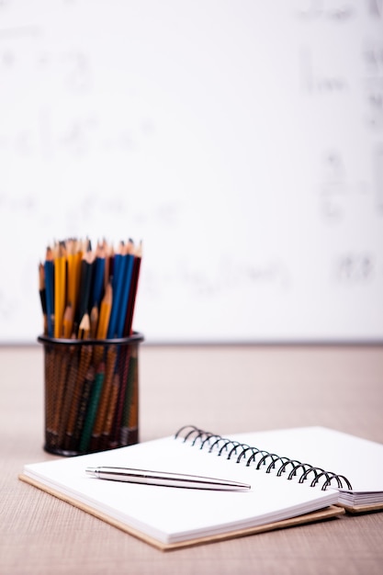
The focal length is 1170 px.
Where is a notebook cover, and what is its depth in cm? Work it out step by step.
Location: (200, 540)
Edges: (18, 477), (343, 512)
Apparent span = √((343 − 18)² + (512 − 477)²) = 327 px
Actual span ≈ 23.2 cm
Distance from the camera = focal length × actual span / apparent span = 1170 × 23.2 / 327 = 83.0 cm
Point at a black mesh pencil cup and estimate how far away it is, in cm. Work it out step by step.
Location: (91, 394)
Edges: (83, 453), (98, 340)
Apparent span = √((98 − 83)² + (453 − 340)²) = 114 px
Actual span ≈ 9.9 cm
Distance from the camera = focal length × actual span / apparent span = 1170 × 9.9 / 114 = 101.6 cm
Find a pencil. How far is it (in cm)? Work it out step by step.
Location: (60, 288)
Edges: (58, 336), (61, 242)
Apparent span = √((61 − 58)² + (336 − 242)²) = 94 px
Actual span ≈ 8.3 cm
Distance from the camera = focal length × actual span / apparent span = 1170 × 8.3 / 94 = 103.3 cm
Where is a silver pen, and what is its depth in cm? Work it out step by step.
Location: (166, 479)
Edges: (85, 470), (249, 487)
Apparent span = √((249 − 85)² + (487 − 470)²) = 165 px
Actual span ≈ 12.3 cm
Distance from the camera = focal length × actual span / apparent span = 1170 × 12.3 / 165 = 87.2 cm
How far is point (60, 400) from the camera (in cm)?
101.3
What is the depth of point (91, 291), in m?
1.02
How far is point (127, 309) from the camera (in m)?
1.03
